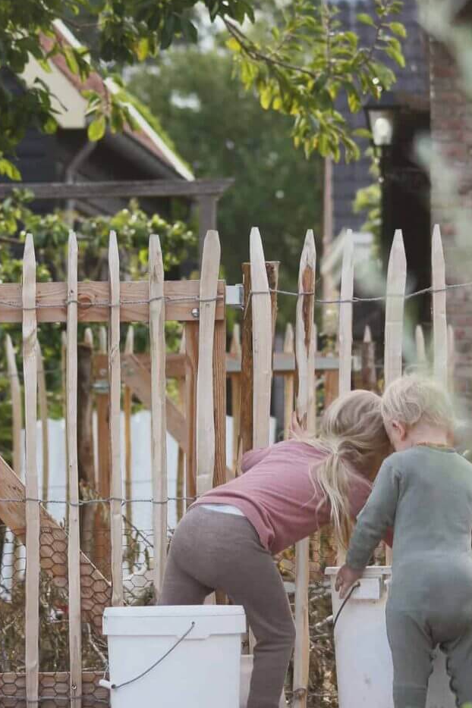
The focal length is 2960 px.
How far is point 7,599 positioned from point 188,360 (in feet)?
14.1

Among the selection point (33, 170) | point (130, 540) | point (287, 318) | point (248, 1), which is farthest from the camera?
point (287, 318)

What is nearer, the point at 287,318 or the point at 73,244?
the point at 73,244

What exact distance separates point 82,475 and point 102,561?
6.47ft

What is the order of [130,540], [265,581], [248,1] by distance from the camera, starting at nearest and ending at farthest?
[265,581], [130,540], [248,1]

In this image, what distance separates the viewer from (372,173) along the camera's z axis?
28364 mm

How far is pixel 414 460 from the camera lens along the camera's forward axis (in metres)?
8.56

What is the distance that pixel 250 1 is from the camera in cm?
1553

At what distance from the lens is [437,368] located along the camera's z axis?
9357mm

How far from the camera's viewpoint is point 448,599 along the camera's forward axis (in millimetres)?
8326

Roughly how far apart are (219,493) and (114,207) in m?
27.6

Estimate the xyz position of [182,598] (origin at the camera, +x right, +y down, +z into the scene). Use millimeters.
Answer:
(-161, 738, 8931)

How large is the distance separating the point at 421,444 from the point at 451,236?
8.76 m

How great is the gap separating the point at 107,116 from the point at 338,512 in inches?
361

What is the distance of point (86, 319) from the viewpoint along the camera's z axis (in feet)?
33.1

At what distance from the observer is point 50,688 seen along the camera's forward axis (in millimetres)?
9898

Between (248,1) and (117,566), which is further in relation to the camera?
(248,1)

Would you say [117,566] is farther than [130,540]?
No

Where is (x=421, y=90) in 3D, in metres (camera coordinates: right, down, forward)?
(1.34, -1.91, 21.41)

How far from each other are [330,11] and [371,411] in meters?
7.97

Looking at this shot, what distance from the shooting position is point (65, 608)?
1165 cm

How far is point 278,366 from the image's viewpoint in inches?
676

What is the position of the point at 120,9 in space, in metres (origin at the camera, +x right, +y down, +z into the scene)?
(-0.60, -1.79, 15.34)
